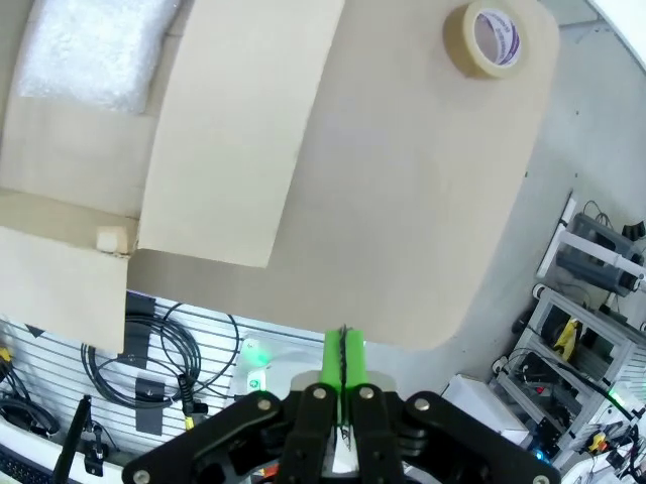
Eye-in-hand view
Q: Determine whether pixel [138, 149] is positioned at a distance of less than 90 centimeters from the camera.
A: yes
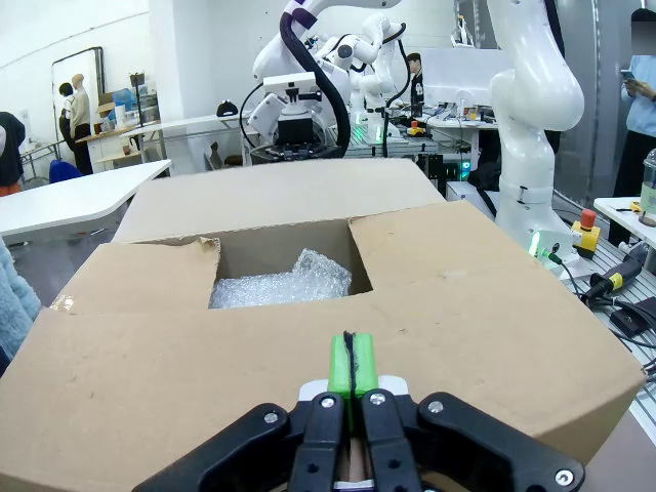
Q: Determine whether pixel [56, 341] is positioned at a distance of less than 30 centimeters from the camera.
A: yes
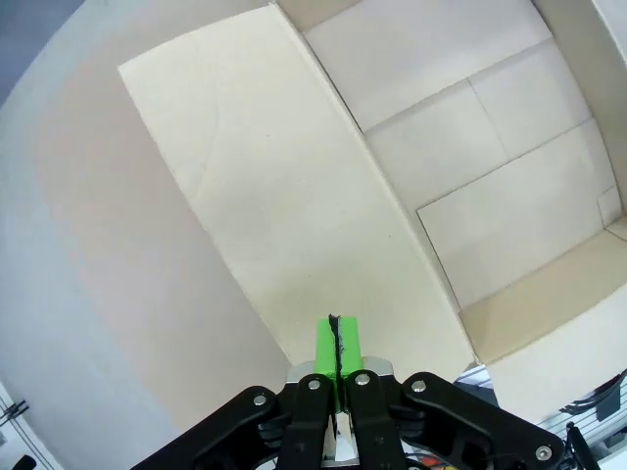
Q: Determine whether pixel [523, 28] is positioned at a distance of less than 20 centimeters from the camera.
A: no
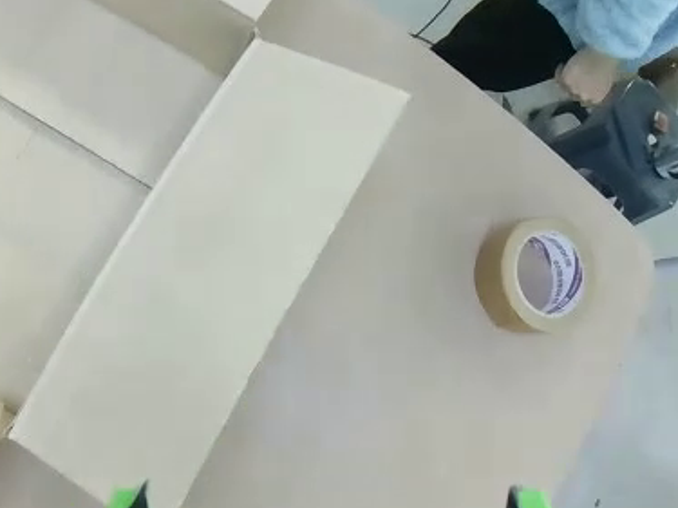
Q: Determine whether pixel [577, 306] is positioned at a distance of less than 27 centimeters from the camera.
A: no
